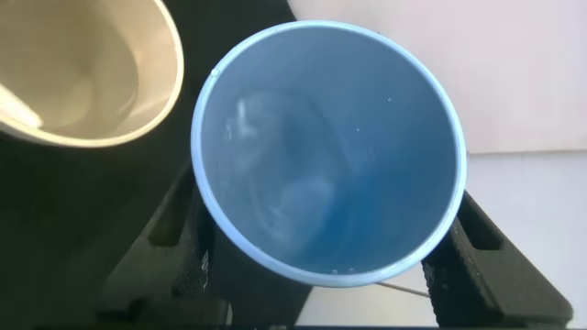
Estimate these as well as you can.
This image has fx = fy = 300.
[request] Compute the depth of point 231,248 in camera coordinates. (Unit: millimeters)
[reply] Approximately 279 millimeters.
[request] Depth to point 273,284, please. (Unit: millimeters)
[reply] 320 millimeters or so.
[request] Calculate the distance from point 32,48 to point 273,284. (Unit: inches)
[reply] roughly 10.9 inches
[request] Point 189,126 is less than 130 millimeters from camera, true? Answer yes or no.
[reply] no
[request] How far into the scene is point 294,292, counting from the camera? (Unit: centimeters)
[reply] 34.5 centimeters, roughly.
